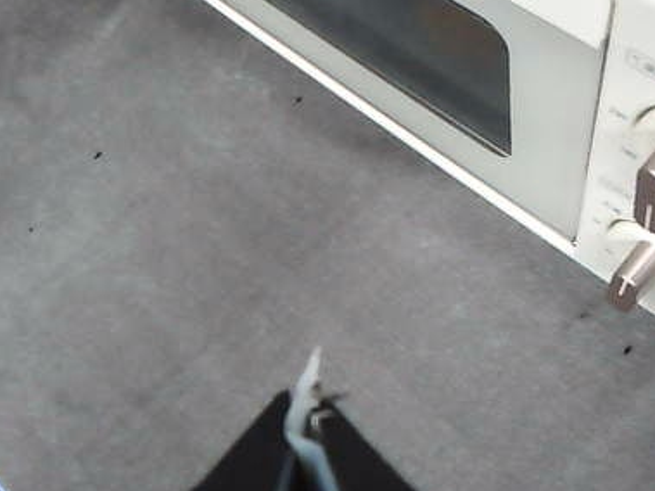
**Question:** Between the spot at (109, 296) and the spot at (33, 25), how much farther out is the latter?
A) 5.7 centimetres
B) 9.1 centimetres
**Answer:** B)

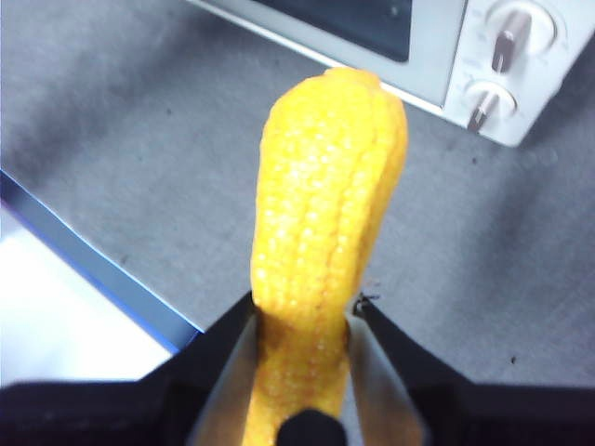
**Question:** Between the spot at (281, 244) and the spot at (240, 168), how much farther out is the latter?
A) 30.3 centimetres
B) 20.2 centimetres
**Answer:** A)

